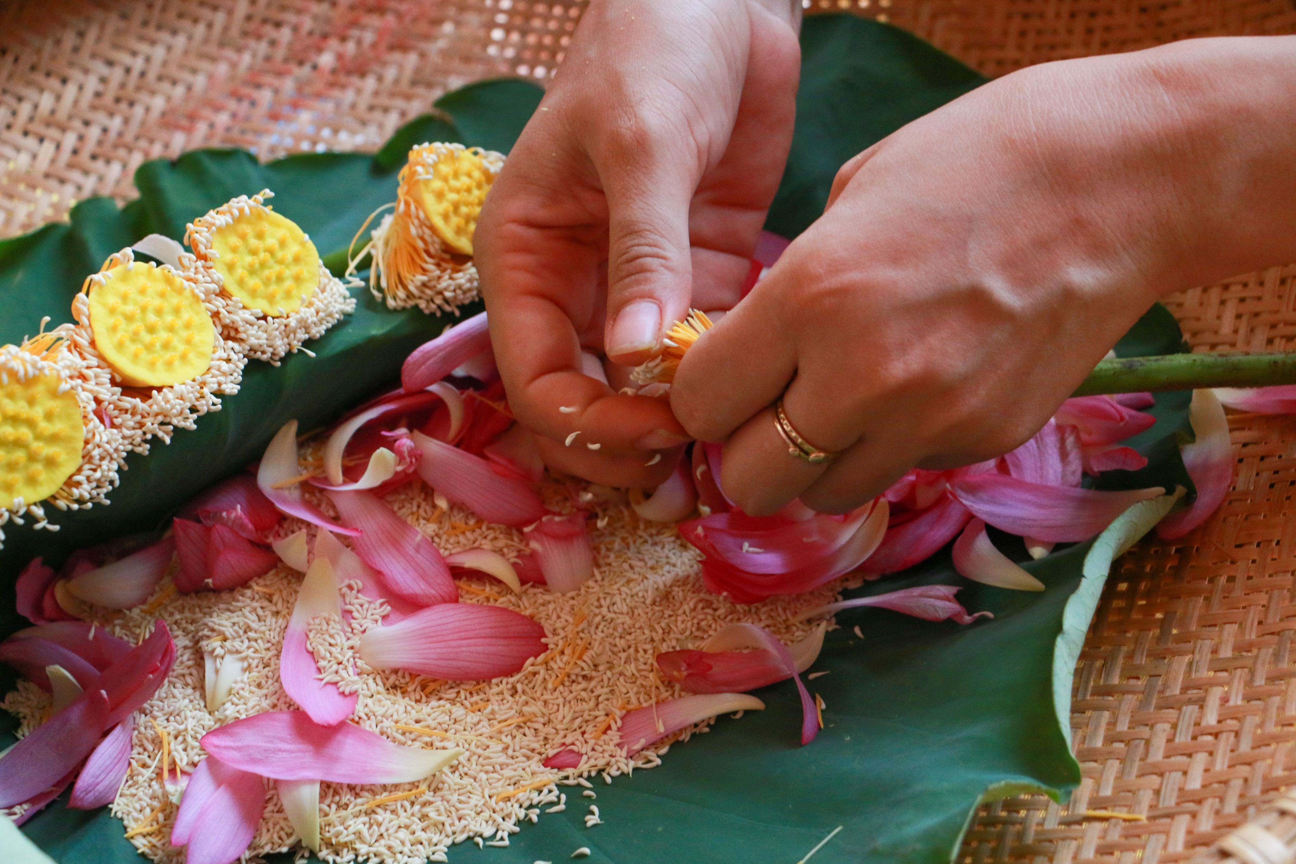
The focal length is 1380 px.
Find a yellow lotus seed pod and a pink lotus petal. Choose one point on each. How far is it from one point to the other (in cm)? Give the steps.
Yellow lotus seed pod: at (151, 323), depth ≈ 30.5 cm
Pink lotus petal: at (320, 750), depth ≈ 29.5 cm
Gap in the image plane ≈ 10.1 cm
Depth gap = 30.5 − 29.5 = 1.0 cm
Total distance = √(gap in the image plane² + depth gap²) = √(10.1² + 1.0²) = 10.1 cm
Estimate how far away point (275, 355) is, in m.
0.326
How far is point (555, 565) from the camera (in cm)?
33.4
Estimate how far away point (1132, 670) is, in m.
0.296
